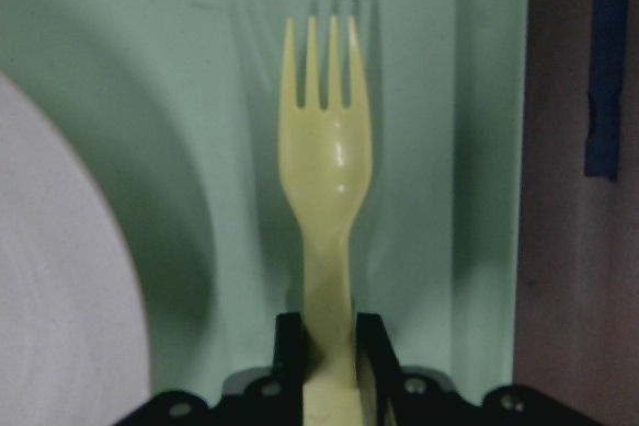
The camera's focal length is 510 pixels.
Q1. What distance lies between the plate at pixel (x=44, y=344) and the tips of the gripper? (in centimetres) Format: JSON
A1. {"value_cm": 8.8}

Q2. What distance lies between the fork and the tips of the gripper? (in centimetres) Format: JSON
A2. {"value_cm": 6.9}

